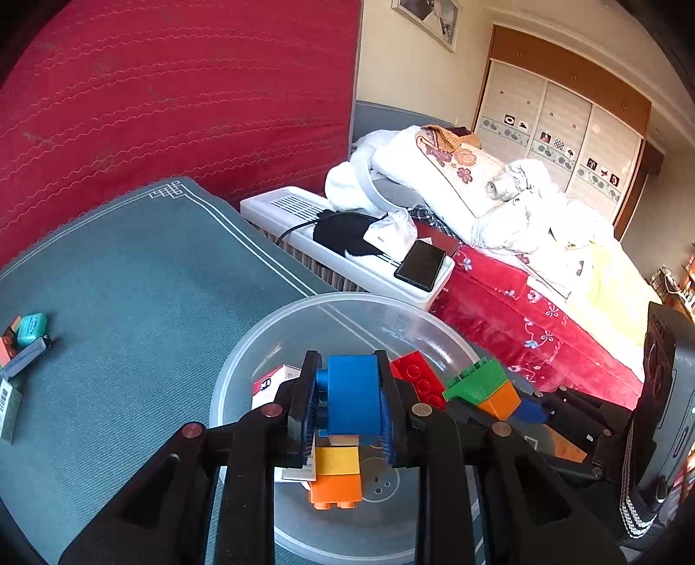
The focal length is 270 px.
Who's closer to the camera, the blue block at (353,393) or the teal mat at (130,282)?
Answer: blue block
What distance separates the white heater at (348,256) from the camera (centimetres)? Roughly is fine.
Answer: 54
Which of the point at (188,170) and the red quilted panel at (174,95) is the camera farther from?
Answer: point at (188,170)
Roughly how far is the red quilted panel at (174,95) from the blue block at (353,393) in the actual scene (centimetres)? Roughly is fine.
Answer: 71
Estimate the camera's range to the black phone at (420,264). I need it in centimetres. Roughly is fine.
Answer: 53
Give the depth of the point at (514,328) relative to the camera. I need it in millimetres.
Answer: 931
